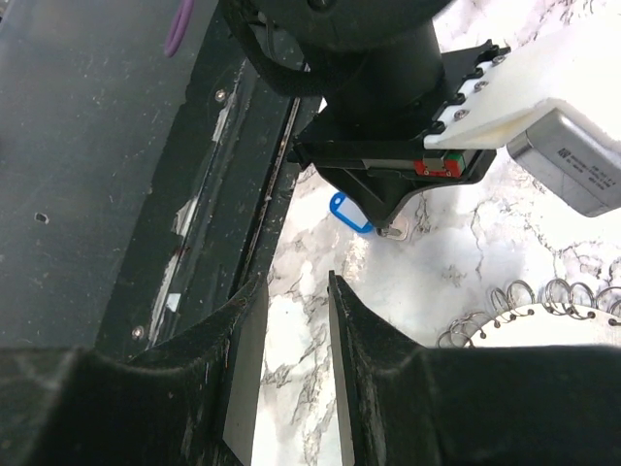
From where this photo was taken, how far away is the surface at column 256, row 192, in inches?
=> Roughly 13.5 in
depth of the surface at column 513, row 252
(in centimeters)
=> Roughly 26.2 cm
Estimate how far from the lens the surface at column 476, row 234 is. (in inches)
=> Roughly 10.8 in
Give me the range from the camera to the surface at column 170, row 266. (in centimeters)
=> Roughly 34.7 cm
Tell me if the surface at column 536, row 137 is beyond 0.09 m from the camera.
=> Yes
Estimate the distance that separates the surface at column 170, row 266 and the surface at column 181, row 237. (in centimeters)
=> Roughly 2.8 cm
